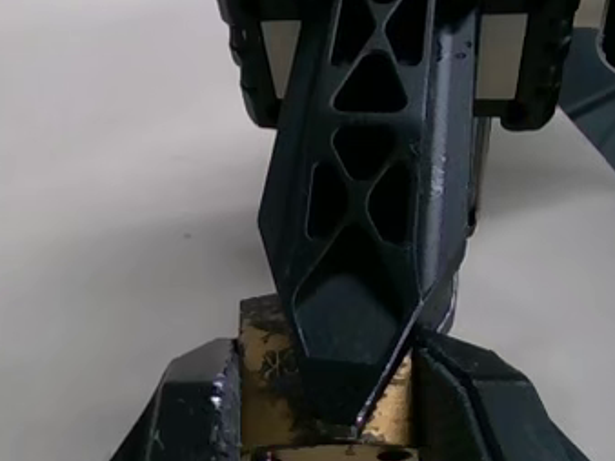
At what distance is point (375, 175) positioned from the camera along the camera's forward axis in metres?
0.09

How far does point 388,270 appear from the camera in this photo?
89 millimetres

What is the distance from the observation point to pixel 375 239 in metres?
0.09

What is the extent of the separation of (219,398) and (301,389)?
0.02 meters

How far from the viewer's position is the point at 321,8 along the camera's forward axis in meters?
0.12

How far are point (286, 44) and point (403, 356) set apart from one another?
0.06m

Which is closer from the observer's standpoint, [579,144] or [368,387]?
[368,387]

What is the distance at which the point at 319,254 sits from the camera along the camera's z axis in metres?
0.09

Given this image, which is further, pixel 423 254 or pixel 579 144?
pixel 579 144

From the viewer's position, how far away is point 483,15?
11.9 cm

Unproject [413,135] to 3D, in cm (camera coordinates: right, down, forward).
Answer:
(1.3, -1.2, 9.4)

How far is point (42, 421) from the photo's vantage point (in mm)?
203

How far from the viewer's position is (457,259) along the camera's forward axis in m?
0.10

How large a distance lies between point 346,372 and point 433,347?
1.1 centimetres

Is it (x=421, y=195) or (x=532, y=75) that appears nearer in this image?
(x=421, y=195)

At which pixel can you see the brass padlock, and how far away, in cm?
(275, 410), 8.8 cm

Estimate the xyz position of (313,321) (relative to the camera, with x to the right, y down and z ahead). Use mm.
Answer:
(1, 12, 90)
